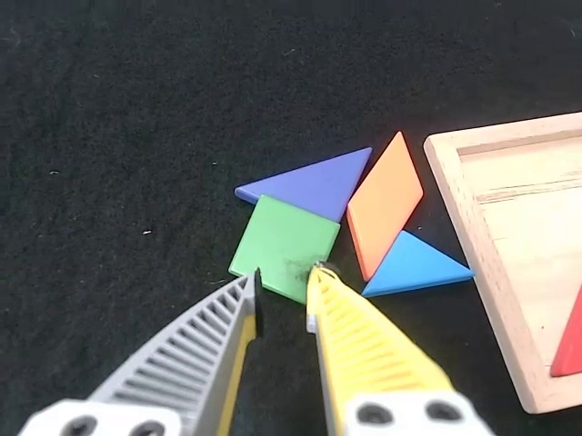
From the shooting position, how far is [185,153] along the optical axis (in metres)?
0.19

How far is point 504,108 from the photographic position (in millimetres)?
206

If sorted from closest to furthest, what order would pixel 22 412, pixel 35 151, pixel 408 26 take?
1. pixel 22 412
2. pixel 35 151
3. pixel 408 26

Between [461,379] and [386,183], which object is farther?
[386,183]

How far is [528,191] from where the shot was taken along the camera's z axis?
185mm

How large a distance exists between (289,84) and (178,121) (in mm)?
59

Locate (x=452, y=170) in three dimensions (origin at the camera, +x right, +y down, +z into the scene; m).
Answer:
(0.076, -0.019, 0.184)

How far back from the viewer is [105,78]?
21.0 centimetres

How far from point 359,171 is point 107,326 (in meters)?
0.12

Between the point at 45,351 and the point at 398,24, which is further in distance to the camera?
the point at 398,24

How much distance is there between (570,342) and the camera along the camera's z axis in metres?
0.16

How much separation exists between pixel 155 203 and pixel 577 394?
180 mm

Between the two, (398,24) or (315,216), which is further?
(398,24)

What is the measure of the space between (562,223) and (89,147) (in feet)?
0.70

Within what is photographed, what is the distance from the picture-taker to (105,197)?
0.597 feet

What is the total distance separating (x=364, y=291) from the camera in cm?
16.1

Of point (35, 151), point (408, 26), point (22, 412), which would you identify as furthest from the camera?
point (408, 26)

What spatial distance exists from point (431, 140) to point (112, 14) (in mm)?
182

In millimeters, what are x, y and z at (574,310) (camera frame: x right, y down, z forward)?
(116, 38, 164)

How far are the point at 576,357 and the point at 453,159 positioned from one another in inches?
3.57

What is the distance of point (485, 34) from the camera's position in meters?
0.23

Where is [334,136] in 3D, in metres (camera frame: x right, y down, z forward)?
(0.025, -0.037, 0.198)

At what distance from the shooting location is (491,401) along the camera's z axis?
0.15 meters
